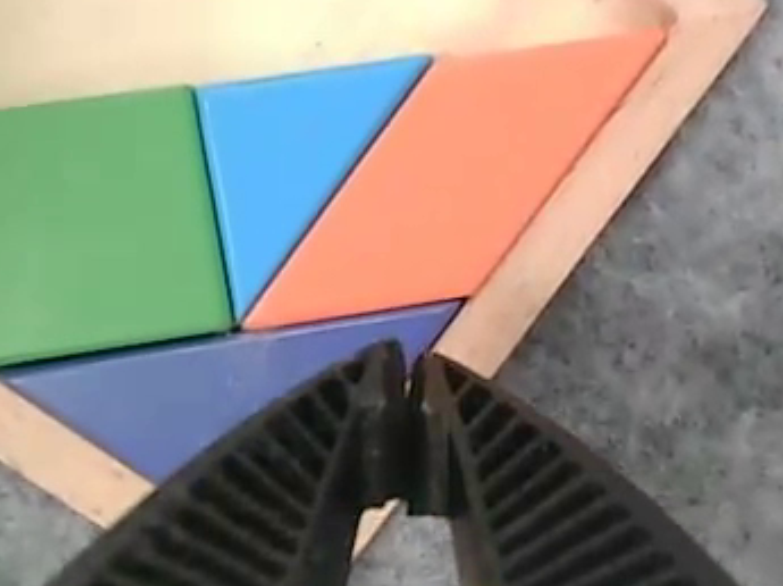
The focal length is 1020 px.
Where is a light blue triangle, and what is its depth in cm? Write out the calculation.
Position in the image: (293, 157)
Edges: (198, 89), (334, 188)
Size in pixels = sqrt((334 - 198)^2 + (188 - 89)^2) = 168 px
True size ≈ 2.4 cm
Depth = focal length * true size / size in pixels = 1020 * 2.4 / 168 = 14.6 cm
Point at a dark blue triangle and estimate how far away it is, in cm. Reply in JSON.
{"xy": [216, 387], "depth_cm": 15.4}
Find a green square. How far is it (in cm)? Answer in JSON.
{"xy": [80, 219], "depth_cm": 15.0}
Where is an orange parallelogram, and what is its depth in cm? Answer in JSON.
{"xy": [452, 173], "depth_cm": 15.3}
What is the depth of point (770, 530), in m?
0.170
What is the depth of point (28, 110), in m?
0.148
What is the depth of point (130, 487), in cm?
15.4
